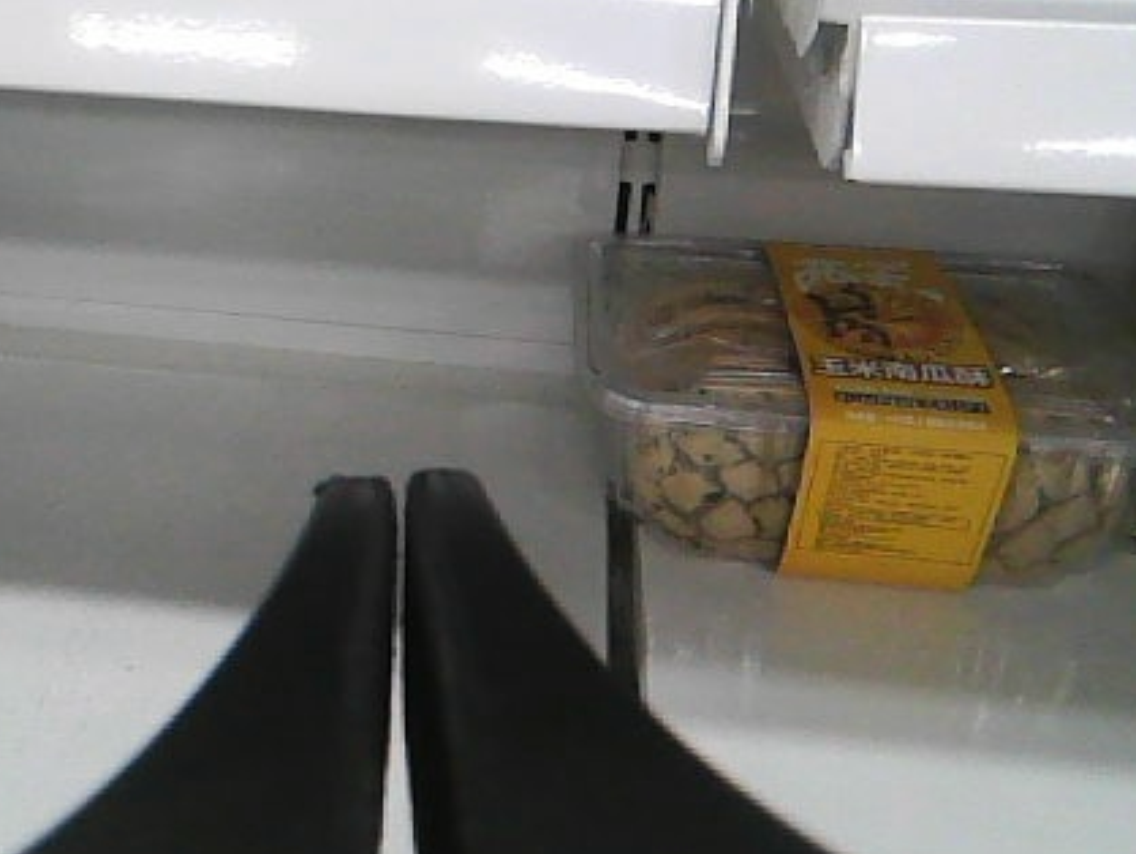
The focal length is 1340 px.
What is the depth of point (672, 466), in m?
0.541
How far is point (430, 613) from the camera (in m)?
0.093
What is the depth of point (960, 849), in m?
0.431
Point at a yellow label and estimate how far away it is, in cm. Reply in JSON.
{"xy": [914, 431], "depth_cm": 49.2}
